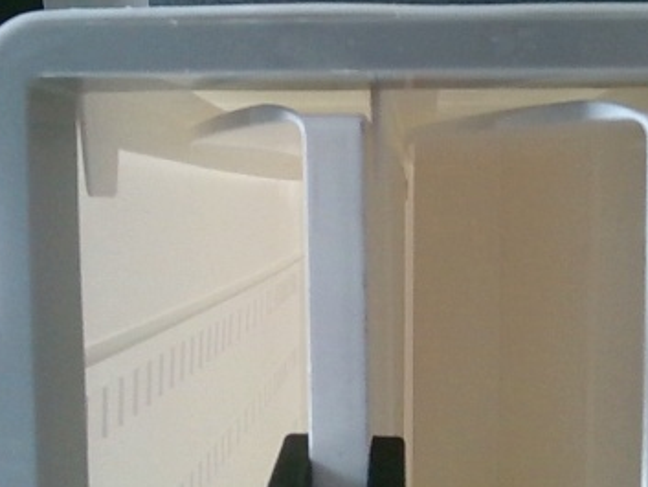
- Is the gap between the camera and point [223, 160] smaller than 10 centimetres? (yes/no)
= no
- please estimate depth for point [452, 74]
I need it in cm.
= 13.0
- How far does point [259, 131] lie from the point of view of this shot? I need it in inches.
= 6.5
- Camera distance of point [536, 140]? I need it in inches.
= 6.9
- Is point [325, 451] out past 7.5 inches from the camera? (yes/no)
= no
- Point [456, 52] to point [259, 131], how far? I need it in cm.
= 5.4
